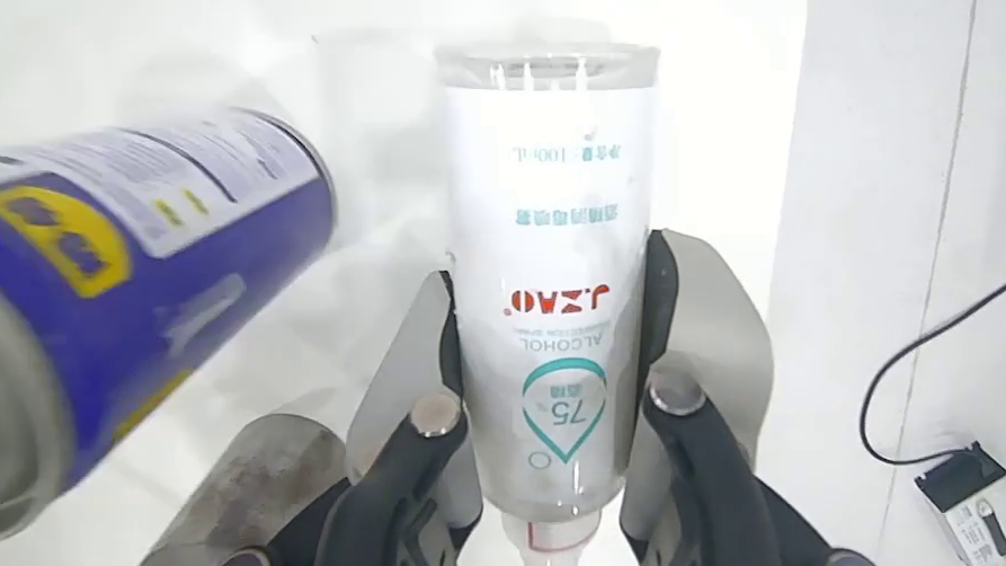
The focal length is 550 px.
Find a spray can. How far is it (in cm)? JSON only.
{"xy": [551, 129], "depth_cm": 7.7}
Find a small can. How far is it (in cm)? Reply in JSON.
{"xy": [45, 290], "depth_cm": 5.8}
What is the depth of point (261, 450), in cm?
14.9
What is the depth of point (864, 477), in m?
0.852
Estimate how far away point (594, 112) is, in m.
0.078
